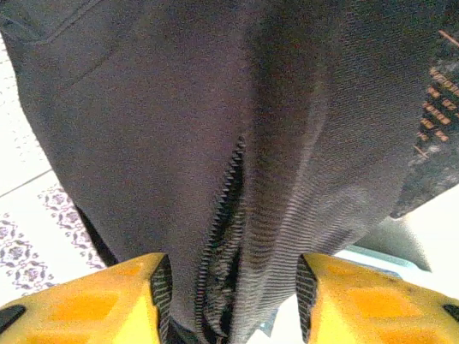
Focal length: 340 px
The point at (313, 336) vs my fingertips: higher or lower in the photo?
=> lower
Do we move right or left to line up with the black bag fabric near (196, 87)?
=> left
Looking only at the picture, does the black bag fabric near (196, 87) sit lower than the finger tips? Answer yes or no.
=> no
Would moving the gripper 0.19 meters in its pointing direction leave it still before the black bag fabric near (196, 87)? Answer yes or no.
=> no
